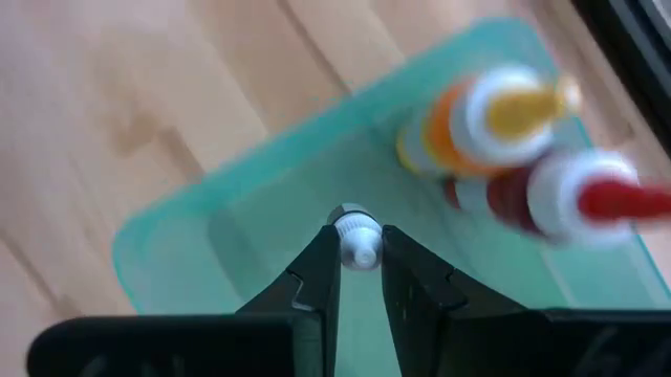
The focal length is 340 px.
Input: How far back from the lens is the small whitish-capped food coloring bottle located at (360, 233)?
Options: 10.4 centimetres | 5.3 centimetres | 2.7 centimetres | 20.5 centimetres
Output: 10.4 centimetres
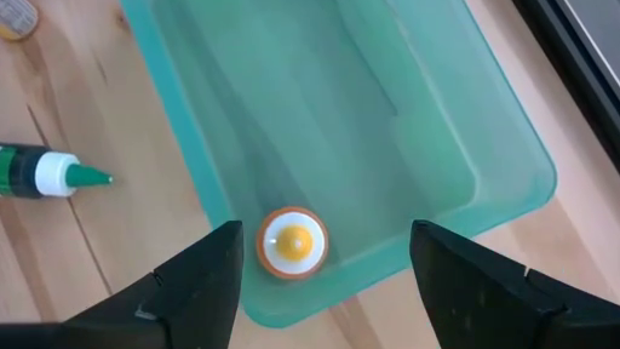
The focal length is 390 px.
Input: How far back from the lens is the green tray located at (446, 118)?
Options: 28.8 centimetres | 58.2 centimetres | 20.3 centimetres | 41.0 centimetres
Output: 28.8 centimetres
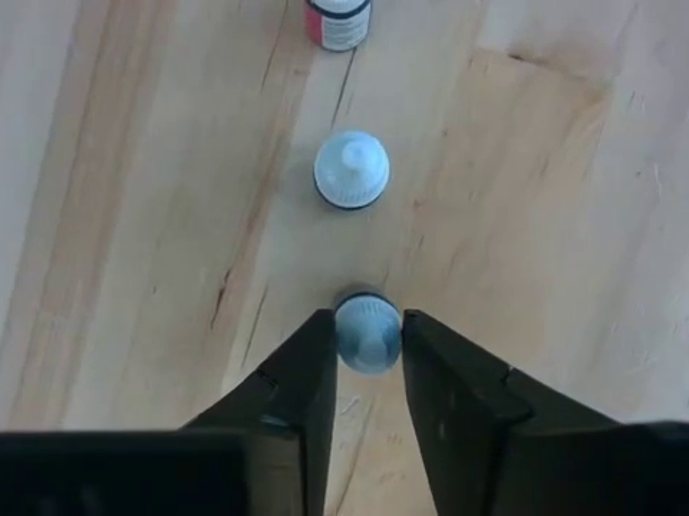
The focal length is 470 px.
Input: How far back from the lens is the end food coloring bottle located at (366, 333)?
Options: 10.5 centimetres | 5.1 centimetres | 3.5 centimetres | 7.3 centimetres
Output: 10.5 centimetres
